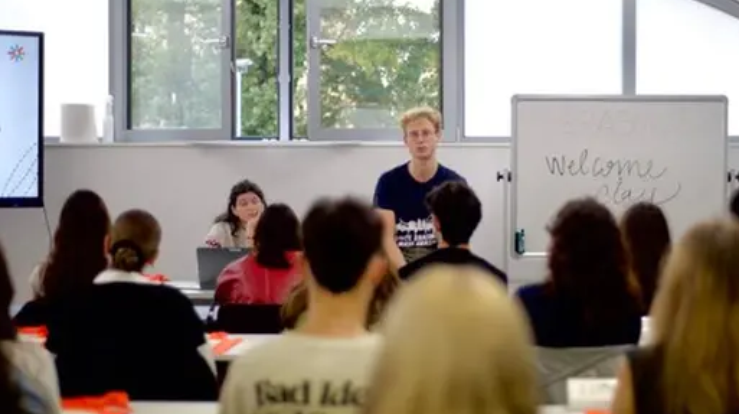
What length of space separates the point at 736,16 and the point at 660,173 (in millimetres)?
1428

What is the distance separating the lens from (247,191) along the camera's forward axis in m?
6.98

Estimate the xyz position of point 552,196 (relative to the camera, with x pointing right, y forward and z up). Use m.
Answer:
(1.06, 7.24, 0.06)

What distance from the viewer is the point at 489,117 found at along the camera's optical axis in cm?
812

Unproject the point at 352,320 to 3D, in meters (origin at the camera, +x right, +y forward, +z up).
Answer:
(-0.03, 2.55, -0.23)

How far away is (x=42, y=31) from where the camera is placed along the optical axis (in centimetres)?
842

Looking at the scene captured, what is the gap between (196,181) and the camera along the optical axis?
795 cm

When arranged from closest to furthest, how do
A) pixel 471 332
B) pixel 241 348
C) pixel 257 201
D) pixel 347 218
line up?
pixel 471 332, pixel 347 218, pixel 241 348, pixel 257 201

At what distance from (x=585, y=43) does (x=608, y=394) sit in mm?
5131

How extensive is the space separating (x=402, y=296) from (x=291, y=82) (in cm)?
684

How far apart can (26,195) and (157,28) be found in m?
1.42

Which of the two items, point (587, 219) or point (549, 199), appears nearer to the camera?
point (587, 219)

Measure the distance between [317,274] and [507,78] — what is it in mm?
5735

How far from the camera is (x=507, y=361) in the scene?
1388mm

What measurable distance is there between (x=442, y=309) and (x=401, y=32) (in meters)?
6.85

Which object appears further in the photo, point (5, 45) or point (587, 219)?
point (5, 45)

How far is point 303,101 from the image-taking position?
8187 millimetres

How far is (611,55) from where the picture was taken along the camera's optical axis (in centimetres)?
804

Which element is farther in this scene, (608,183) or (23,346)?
(608,183)

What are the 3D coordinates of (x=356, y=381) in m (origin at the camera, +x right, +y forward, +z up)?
(-0.03, 2.42, -0.34)

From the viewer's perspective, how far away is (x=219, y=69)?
8.26 m

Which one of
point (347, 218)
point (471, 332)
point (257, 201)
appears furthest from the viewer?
point (257, 201)

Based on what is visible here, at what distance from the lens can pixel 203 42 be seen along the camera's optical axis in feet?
27.1
